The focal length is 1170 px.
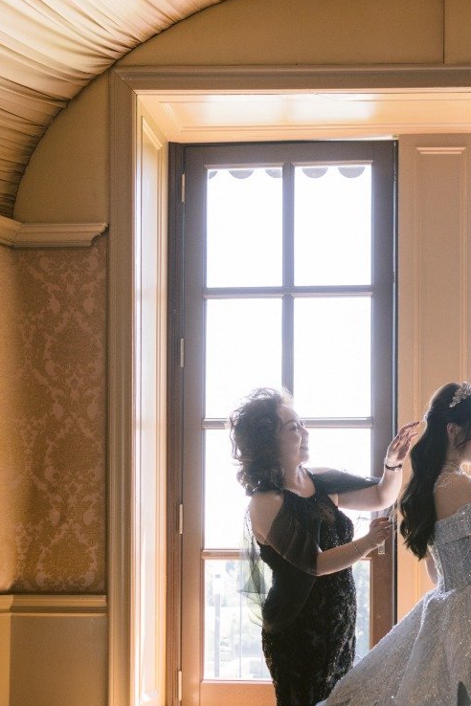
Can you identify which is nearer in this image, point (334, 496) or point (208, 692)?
point (334, 496)

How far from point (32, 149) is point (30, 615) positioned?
180 cm

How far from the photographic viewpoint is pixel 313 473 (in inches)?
150

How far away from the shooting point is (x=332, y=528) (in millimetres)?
3556

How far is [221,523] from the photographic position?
4844 mm

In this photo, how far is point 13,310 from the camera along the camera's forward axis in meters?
4.71

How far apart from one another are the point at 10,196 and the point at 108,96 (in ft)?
1.77

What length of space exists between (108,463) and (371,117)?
173 centimetres

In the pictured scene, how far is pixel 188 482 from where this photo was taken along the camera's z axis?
16.0 feet

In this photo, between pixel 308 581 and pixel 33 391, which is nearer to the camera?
pixel 308 581

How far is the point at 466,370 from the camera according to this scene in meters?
4.63

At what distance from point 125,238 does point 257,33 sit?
36.2 inches

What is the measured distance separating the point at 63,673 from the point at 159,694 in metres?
0.46

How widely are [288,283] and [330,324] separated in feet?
0.81

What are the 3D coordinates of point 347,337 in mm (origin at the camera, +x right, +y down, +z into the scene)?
(467, -62, 4876)

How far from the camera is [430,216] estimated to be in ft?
15.8

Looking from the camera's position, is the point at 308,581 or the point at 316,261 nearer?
the point at 308,581

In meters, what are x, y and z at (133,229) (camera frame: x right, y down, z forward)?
(-0.38, -0.46, 4.64)

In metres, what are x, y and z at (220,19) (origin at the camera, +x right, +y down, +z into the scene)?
(-0.04, -1.24, 4.71)

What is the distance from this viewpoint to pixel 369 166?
499cm

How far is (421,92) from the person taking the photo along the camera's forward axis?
14.9 feet
